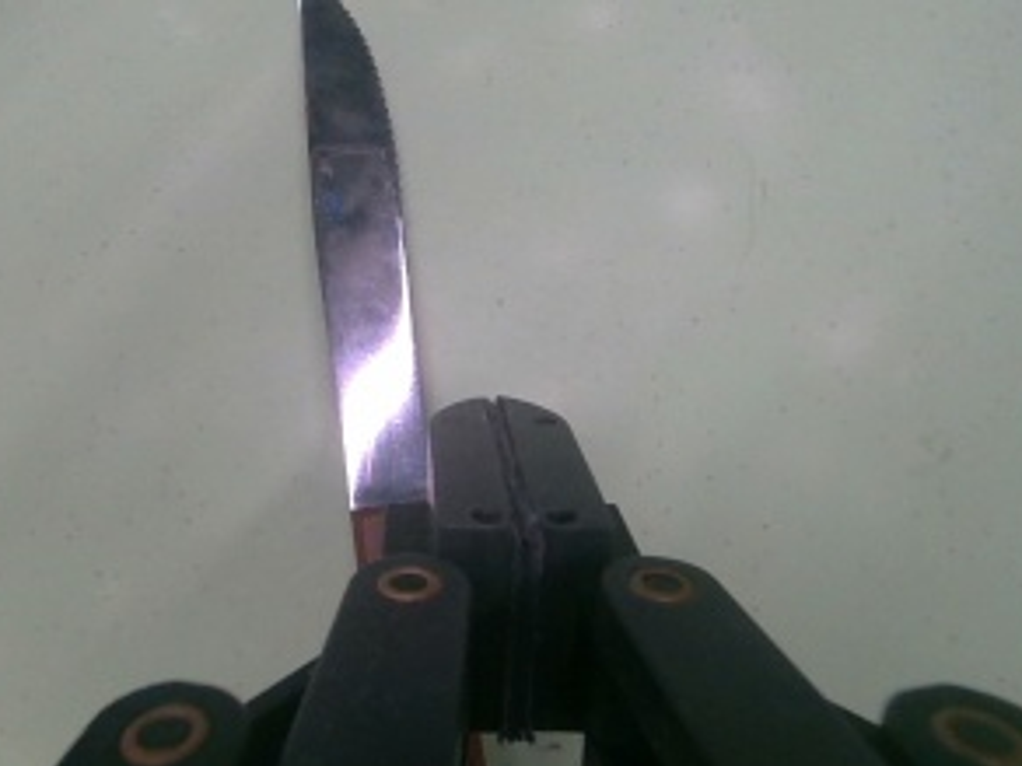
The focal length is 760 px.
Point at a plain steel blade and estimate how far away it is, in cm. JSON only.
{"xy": [355, 155], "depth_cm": 13.5}
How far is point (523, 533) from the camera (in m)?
0.079
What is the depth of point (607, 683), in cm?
7.3
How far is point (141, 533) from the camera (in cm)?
11.9
